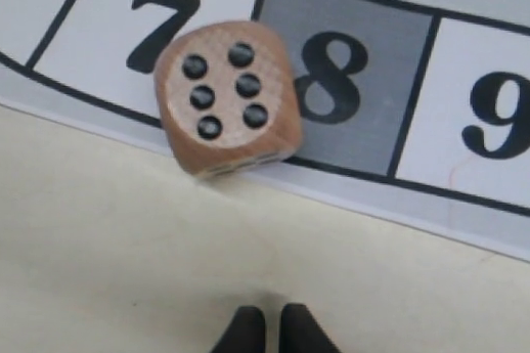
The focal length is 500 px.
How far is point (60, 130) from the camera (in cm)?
13.6
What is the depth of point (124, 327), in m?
0.13
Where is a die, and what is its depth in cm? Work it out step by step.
Location: (227, 97)
Opposite edges: (159, 114), (293, 80)
Size in the image = √((293 - 159)² + (114 - 80)²) = 138 px
Real size ≈ 3.0 cm
Depth = focal length · real size / size in the image = 500 · 3.0 / 138 = 10.9 cm
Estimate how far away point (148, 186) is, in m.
0.14
